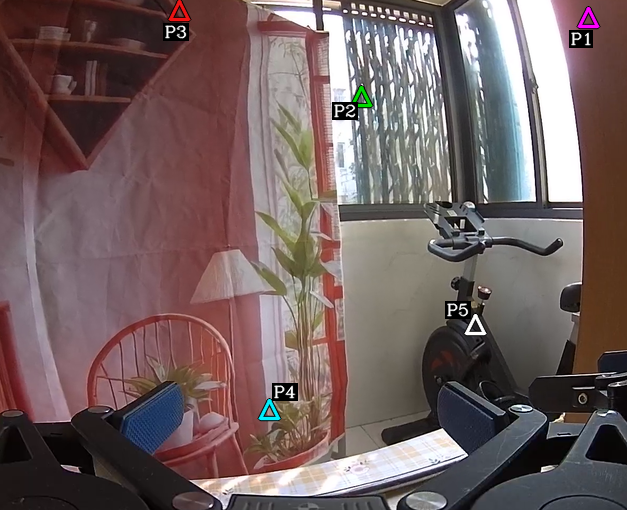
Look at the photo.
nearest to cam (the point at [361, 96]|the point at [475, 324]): the point at [475, 324]
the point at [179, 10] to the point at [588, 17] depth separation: 0.3 meters
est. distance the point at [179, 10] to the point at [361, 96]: 1.2 meters
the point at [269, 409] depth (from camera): 1.1 meters
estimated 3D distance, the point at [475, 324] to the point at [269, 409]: 0.8 meters
